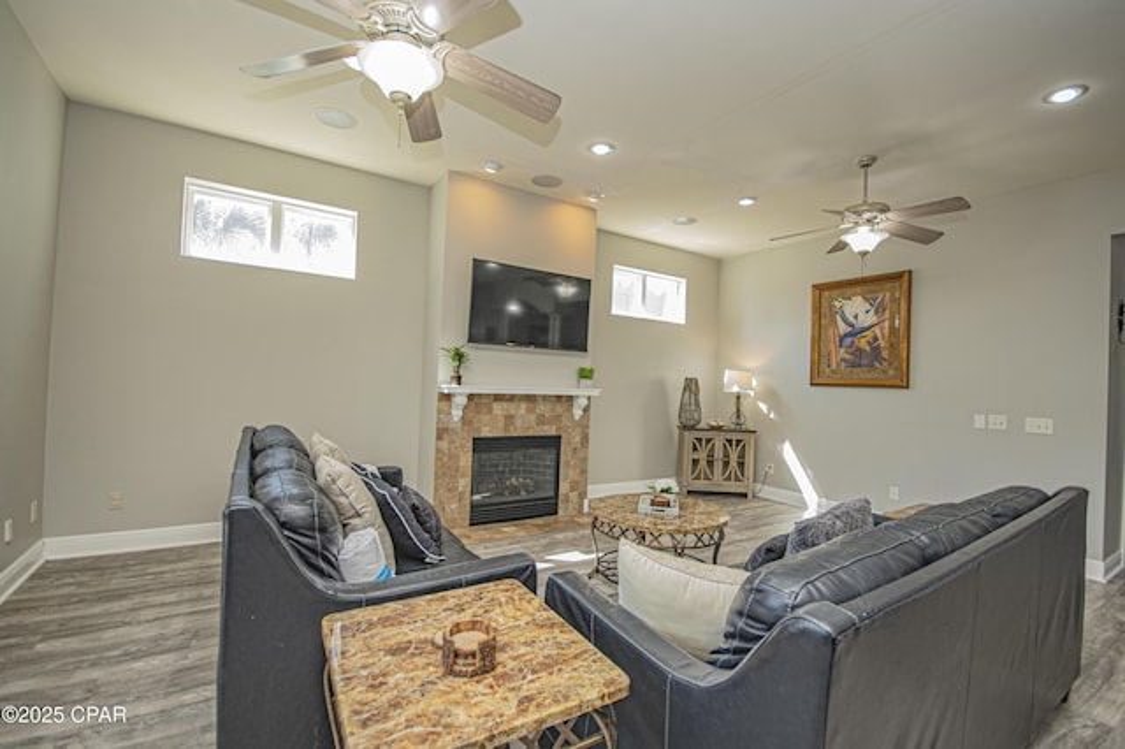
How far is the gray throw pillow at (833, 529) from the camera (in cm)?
180.6
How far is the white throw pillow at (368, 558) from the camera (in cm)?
178.4
